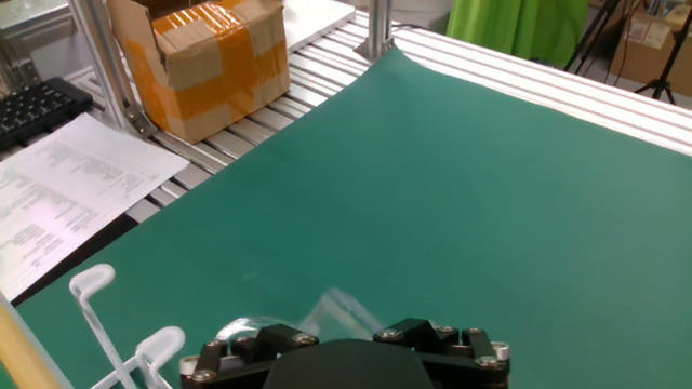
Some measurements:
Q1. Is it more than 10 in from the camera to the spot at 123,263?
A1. Yes

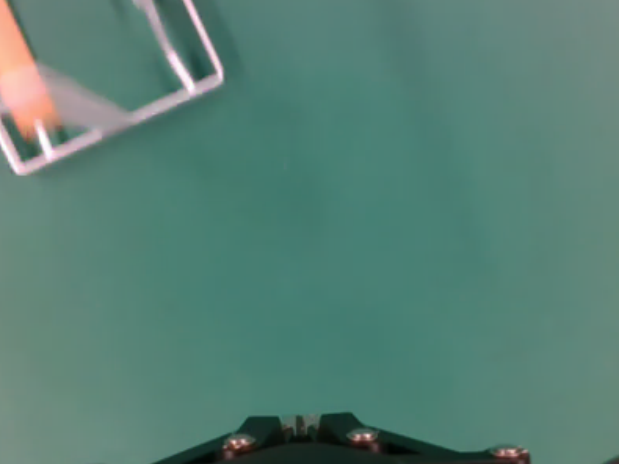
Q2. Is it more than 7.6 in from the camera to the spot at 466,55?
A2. Yes

